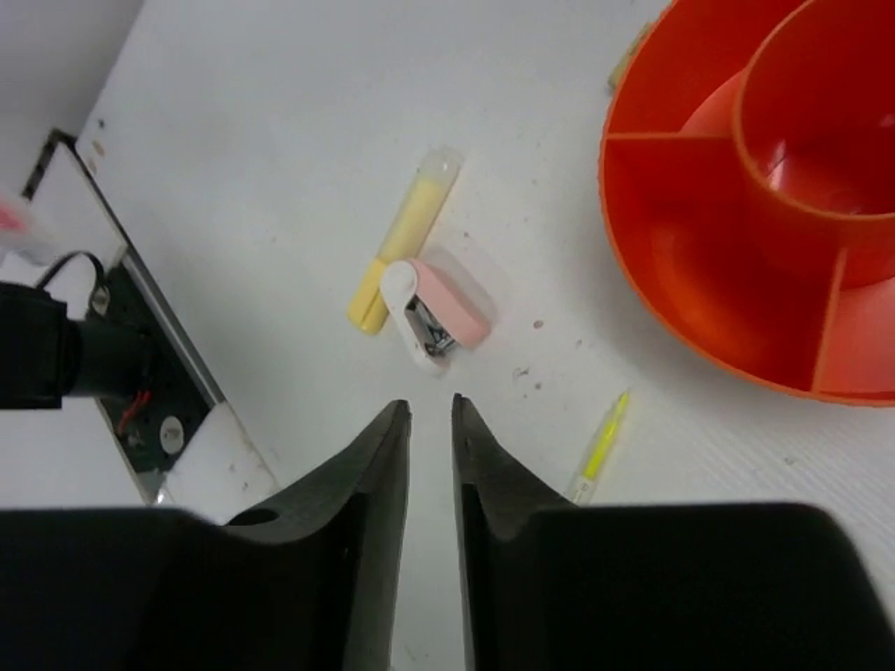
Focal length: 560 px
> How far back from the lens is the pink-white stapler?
About 29.8 centimeters.
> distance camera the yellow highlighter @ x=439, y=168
I'd estimate 32.0 centimeters.
